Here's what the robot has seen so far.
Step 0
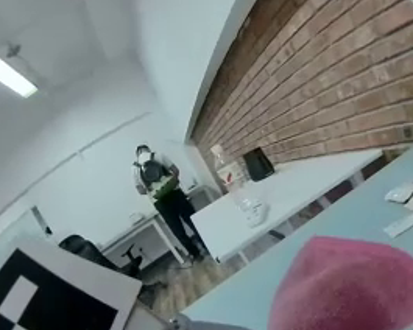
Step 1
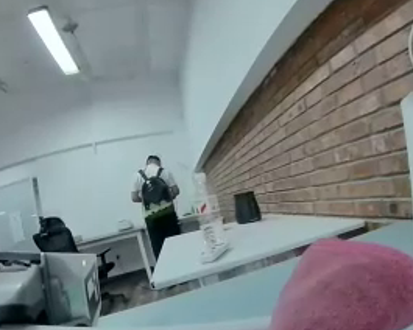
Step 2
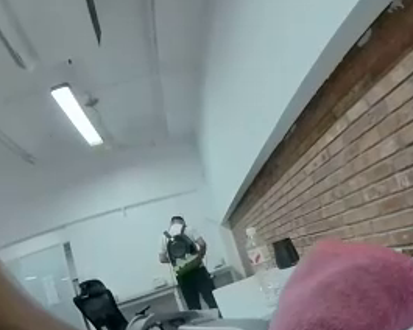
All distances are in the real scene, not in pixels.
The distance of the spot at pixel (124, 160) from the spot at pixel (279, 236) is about 129.4in.
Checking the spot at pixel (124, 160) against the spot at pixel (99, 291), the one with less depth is the spot at pixel (99, 291).
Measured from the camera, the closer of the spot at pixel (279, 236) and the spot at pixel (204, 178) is the spot at pixel (279, 236).
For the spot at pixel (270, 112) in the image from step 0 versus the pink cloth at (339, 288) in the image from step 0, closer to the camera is the pink cloth at (339, 288) in the image from step 0.
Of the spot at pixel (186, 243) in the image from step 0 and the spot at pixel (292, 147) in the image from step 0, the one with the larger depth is the spot at pixel (186, 243) in the image from step 0.
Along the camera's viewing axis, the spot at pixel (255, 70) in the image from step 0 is 46.4in out.
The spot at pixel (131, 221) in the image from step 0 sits 143.6in from the camera.
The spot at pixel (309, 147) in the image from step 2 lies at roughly 41.9in from the camera.
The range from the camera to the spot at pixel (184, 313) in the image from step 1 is 10.3in.
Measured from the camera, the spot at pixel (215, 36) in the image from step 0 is 43.2in away.
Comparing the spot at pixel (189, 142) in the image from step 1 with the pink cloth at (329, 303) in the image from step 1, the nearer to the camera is the pink cloth at (329, 303) in the image from step 1.
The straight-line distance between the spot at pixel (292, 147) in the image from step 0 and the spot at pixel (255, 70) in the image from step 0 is 16.7in.
